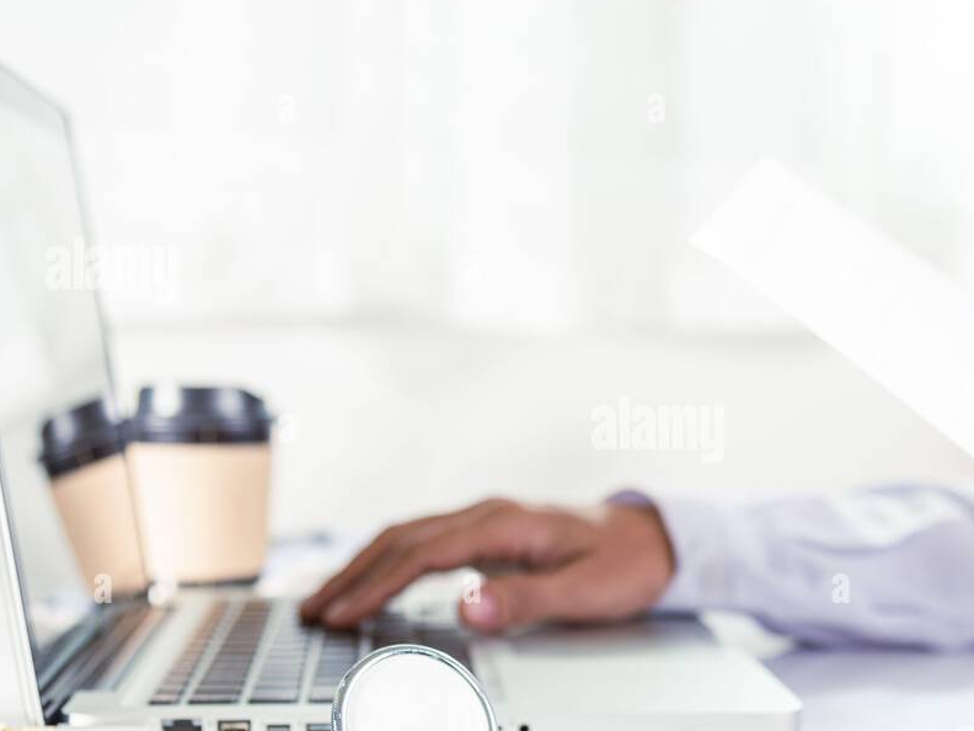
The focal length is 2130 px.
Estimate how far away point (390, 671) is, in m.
0.530
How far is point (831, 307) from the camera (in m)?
0.574
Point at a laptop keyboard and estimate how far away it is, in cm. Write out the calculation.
Pixel: (284, 655)
Endpoints: (169, 667), (464, 633)
Size in the image = sqrt((464 - 169)^2 + (667 - 633)^2) = 297 px
Actual size: about 10.0 cm
Depth = focal length * actual size / size in the image = 2130 * 10.0 / 297 = 71.7 cm
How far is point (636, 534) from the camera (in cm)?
85.5
